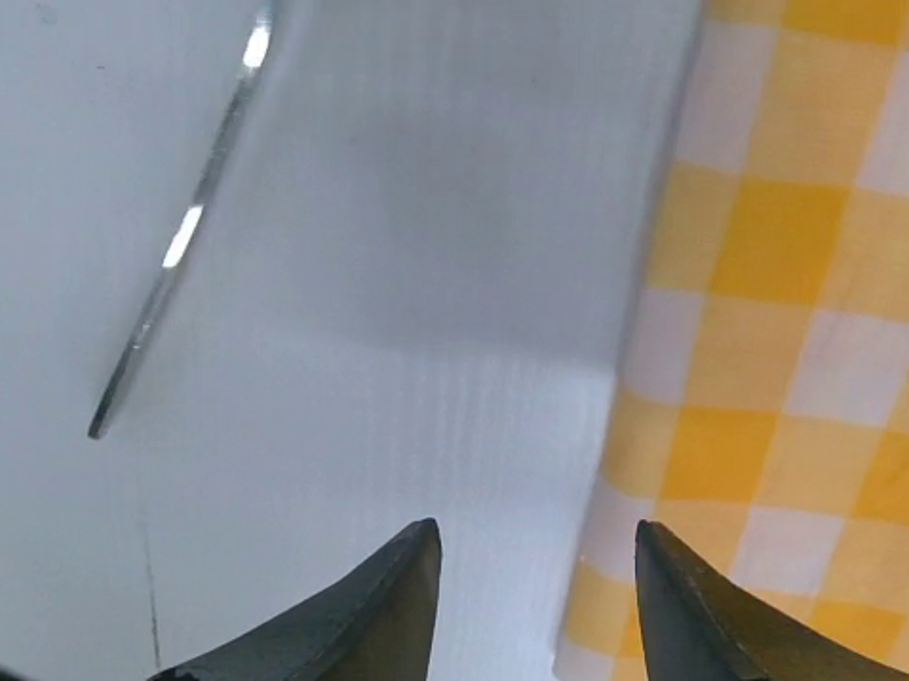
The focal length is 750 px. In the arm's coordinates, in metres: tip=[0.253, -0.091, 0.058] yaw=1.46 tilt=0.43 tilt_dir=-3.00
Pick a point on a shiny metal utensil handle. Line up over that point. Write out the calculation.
Shiny metal utensil handle: pixel (261, 35)
Where the gripper would land: (554, 442)
Error right in the picture ≈ -0.061 m
Error up in the picture ≈ 0.091 m
Picture right, in the arm's axes = (cos(yaw), sin(yaw)) = (cos(1.46), sin(1.46)) = (0.111, 0.994)
Picture up, in the arm's axes = (-sin(yaw), cos(yaw)) = (-0.994, 0.111)
Move = error right × picture right + error up × picture up = -0.061 × (0.111, 0.994) + 0.091 × (-0.994, 0.111) = (-0.097, -0.051) m
Target = tip + move = (0.253, -0.091) + (-0.097, -0.051) = (0.156, -0.142) m
Distance to move = √((-0.097)² + (-0.051)²) = 0.110 m
Lined up already (within 0.02 m)? 0.110 ≥ 0.02, so no
